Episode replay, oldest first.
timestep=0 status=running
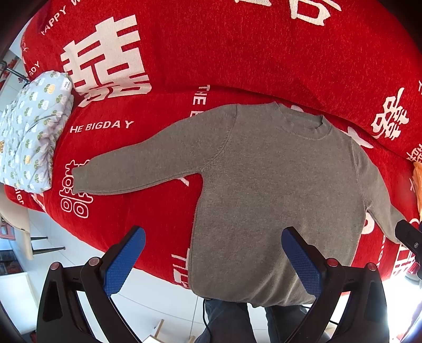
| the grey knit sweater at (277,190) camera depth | 12.4 in |
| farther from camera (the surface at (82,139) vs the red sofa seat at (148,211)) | The surface at (82,139) |
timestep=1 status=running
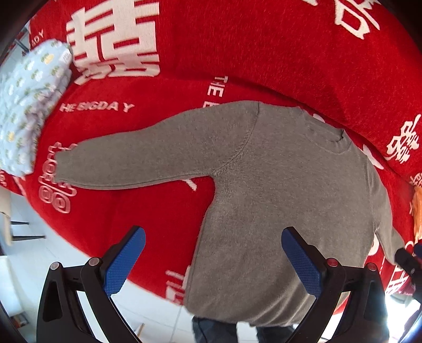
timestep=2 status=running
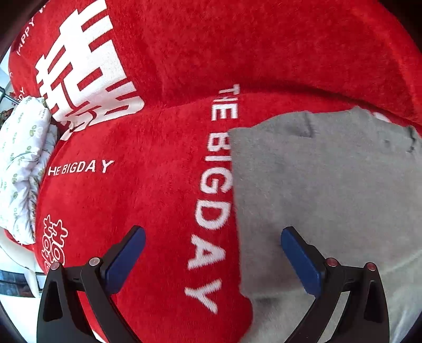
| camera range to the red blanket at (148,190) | 8.0 in |
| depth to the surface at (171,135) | 8.8 in |
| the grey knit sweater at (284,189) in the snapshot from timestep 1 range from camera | 10.6 in |
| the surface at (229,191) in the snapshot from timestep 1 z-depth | 10.4 in |
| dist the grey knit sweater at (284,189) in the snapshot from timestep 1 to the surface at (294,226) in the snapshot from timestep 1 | 2.7 in |
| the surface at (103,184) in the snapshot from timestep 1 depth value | 11.1 in |
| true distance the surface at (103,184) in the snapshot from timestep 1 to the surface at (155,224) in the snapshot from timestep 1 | 5.7 in |
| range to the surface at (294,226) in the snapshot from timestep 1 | 9.9 in |
